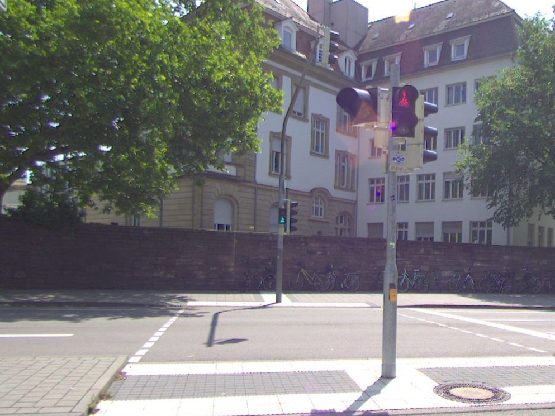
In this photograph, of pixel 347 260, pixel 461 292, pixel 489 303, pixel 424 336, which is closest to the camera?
pixel 424 336

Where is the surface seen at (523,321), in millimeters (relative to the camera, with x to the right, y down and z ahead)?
(5637, 2489, 11823)

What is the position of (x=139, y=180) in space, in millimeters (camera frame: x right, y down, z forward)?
(-5644, -1066, 24359)

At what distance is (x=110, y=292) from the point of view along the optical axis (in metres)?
19.4

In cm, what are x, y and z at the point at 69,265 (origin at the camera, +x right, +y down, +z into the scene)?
(-737, 203, 2102)

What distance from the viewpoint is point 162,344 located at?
328 inches

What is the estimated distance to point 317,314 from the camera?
1364cm

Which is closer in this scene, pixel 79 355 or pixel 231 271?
pixel 79 355

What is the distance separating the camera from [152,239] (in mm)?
21717

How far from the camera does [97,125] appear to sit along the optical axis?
59.2 ft

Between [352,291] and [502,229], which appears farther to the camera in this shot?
[502,229]

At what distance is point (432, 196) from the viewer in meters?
39.7

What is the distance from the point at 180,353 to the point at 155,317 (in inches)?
210

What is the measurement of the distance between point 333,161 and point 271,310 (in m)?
30.4

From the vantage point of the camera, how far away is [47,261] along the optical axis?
20879 millimetres

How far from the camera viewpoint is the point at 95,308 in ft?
49.9

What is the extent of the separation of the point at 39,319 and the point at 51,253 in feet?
31.1

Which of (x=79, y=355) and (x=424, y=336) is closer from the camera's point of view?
(x=79, y=355)

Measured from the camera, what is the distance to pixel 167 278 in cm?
2178

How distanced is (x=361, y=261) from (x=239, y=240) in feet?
17.6

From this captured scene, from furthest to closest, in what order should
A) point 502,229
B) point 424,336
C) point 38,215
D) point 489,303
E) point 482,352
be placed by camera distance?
1. point 502,229
2. point 38,215
3. point 489,303
4. point 424,336
5. point 482,352

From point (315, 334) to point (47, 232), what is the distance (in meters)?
14.6

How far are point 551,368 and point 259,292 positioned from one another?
49.0 feet
